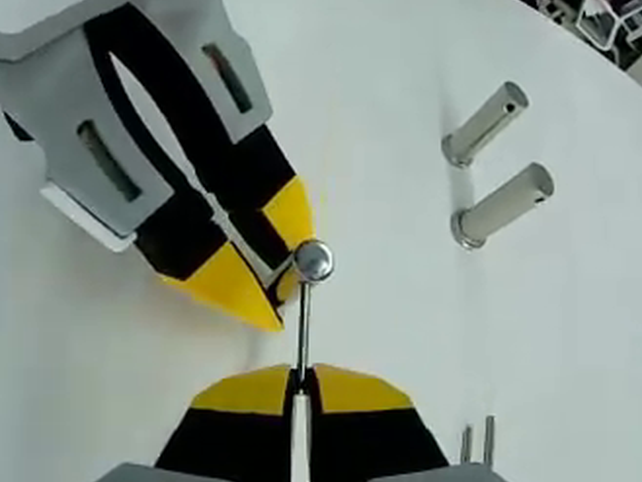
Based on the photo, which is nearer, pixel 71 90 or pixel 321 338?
pixel 71 90

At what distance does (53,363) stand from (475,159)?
273 millimetres

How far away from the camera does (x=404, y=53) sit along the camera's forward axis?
0.29 meters

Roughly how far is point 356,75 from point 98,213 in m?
0.20

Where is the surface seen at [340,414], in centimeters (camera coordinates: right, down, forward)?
(0.5, 4.0, 9.0)

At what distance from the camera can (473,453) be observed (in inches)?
7.39

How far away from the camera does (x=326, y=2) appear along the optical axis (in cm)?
28.1

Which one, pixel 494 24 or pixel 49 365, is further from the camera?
pixel 494 24

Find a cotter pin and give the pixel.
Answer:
[303, 332]

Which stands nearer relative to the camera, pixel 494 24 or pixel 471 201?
pixel 471 201

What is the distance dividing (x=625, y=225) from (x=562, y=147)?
0.11m

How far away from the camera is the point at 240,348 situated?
6.59 inches

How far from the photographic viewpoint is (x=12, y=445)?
0.11m

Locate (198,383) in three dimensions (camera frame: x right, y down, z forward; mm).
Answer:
(-48, 59, 156)

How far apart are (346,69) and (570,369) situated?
0.837 ft

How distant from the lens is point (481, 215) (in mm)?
219

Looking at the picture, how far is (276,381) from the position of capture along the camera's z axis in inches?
4.16

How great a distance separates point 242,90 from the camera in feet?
0.43
